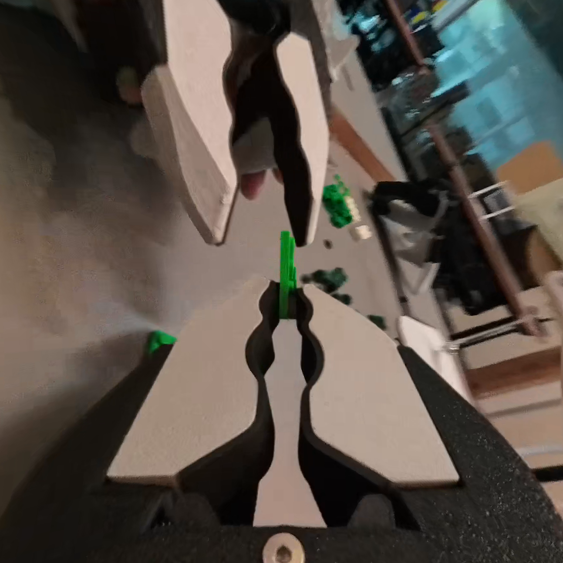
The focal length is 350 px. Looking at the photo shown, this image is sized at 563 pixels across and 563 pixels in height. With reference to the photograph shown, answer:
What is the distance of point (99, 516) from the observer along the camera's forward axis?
54 millimetres

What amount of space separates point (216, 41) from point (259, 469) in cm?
13.8

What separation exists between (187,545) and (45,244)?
0.442 ft

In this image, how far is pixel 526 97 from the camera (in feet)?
13.497

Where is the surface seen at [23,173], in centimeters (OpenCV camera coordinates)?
(-10.5, -4.3, 15.1)

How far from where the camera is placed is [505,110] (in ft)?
13.896

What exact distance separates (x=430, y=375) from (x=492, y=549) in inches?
1.52

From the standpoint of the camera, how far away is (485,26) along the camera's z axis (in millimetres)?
4708

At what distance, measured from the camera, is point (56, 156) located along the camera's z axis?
166 millimetres

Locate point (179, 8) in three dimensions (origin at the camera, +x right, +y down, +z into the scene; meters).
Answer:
(-0.032, -0.086, 0.122)

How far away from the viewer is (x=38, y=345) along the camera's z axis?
0.124 meters

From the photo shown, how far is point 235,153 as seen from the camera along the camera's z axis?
19.8cm

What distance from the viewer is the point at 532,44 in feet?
13.902

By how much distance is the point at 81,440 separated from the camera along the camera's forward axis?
67mm

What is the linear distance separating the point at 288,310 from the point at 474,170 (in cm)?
495.0

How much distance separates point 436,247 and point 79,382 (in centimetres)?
48.0

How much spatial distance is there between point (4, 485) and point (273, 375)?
0.440ft

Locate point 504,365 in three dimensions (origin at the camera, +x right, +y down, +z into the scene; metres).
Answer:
(1.416, 0.545, 2.147)
